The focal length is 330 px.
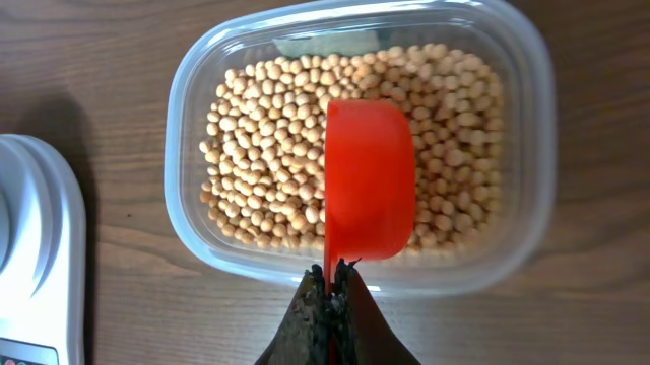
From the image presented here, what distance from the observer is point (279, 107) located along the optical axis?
16.5cm

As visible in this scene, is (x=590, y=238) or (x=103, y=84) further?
(x=103, y=84)

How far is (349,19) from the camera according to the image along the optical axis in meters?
0.138

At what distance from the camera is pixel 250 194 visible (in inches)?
6.42

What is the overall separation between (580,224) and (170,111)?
0.214m

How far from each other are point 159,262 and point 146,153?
0.083 meters

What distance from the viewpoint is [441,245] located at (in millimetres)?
136

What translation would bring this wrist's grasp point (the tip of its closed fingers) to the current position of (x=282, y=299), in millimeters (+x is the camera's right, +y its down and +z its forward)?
(-25, 43, 119)

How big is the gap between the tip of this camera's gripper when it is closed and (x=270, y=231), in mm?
71

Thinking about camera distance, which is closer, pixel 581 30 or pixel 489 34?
pixel 489 34

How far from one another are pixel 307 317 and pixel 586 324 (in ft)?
0.567

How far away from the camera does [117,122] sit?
0.262 metres

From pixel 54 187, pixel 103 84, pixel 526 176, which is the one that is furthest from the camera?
pixel 103 84

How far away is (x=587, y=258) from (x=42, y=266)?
1.137ft

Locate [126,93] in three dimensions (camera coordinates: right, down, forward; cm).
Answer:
(-15.6, -6.9, 26.1)

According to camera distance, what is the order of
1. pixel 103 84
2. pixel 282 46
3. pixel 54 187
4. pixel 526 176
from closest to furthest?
pixel 526 176 < pixel 282 46 < pixel 54 187 < pixel 103 84

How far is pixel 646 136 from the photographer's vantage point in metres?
0.163

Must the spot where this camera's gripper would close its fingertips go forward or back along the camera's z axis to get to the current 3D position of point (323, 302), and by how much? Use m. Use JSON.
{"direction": "back", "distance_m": 0.017}

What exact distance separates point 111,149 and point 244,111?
0.526 ft

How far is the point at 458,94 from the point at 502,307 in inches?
4.66

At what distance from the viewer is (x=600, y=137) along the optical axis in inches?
6.63

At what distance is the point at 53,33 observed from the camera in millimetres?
288

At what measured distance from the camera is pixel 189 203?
0.157 metres

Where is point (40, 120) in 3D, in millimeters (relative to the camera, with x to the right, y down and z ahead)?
(-249, -54, 288)

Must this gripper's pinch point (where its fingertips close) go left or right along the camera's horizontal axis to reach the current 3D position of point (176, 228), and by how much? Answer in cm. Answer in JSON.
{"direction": "left", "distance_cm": 6.7}

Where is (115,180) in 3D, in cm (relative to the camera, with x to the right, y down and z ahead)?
(-16.4, 0.0, 25.9)

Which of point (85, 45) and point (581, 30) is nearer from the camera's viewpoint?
point (581, 30)
